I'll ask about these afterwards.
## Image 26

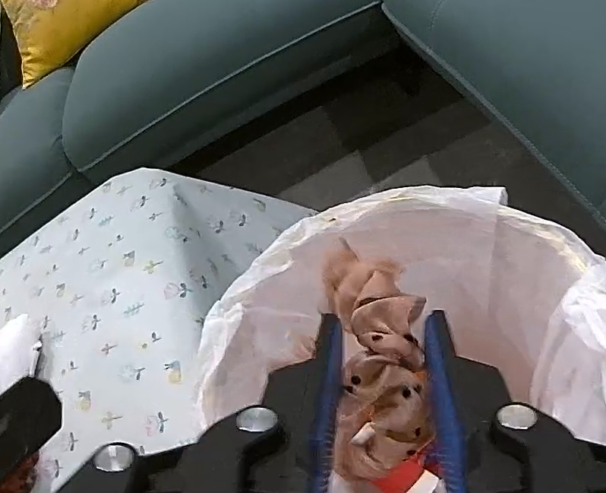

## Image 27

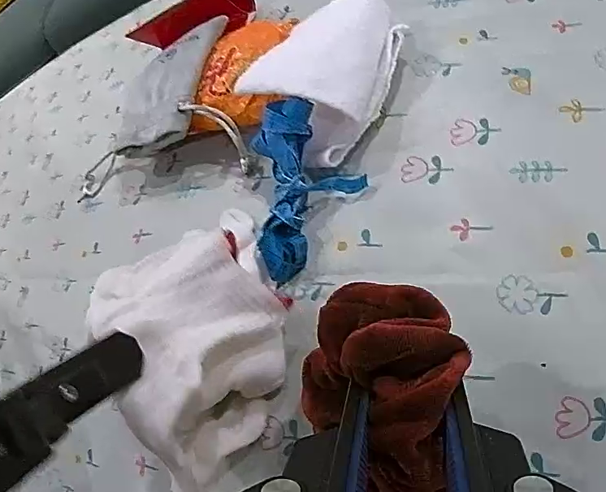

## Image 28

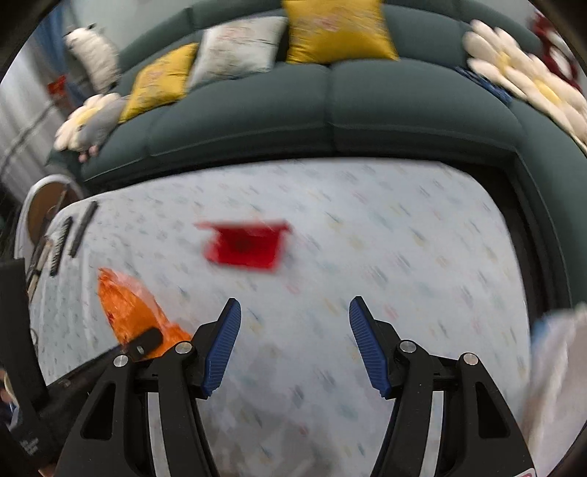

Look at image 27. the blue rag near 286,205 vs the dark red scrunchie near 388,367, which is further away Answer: the blue rag
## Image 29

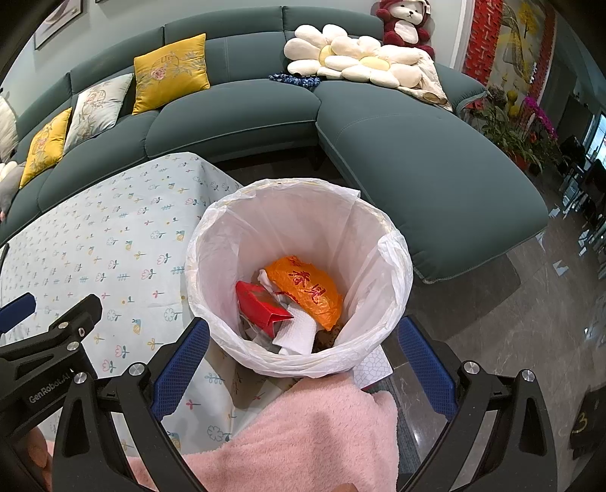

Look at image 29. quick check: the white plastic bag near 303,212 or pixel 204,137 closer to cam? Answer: the white plastic bag near 303,212
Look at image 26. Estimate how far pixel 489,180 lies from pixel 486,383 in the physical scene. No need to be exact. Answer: approximately 0.85 m
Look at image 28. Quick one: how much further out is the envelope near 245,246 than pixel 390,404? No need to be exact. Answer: approximately 0.11 m
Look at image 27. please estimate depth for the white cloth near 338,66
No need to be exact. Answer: approximately 0.24 m
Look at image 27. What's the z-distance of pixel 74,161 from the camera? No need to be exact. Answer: approximately 0.39 m
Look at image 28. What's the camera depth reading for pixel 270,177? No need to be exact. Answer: approximately 0.31 m
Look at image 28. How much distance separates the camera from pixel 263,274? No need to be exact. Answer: approximately 0.24 m
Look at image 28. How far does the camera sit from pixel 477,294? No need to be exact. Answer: approximately 0.18 m
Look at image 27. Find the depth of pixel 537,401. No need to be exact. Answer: approximately 0.16 m
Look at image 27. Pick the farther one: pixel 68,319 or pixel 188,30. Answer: pixel 188,30
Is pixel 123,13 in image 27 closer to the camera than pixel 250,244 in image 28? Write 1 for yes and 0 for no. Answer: 0
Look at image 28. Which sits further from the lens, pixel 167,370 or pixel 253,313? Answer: pixel 253,313
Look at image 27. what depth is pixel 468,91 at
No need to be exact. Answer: approximately 0.23 m
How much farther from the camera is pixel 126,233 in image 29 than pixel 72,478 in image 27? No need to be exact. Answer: 0.05 m
